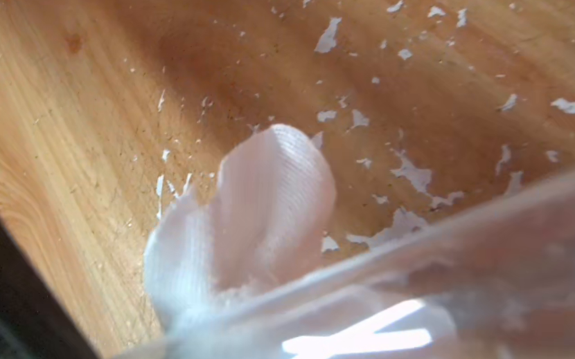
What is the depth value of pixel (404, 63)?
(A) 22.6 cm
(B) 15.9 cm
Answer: A
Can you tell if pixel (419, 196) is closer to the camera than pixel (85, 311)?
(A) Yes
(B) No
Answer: A
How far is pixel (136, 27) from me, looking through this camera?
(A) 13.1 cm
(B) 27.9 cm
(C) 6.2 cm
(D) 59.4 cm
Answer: B
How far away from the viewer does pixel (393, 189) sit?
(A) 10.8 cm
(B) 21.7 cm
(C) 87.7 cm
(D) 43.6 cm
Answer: B
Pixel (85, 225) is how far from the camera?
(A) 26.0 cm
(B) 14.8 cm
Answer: A
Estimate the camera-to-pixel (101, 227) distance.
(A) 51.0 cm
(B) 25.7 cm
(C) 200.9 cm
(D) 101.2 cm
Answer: B
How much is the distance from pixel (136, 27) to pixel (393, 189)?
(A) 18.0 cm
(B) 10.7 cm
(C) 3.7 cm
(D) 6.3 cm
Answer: A
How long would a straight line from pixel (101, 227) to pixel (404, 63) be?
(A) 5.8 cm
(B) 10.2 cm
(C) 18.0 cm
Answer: C
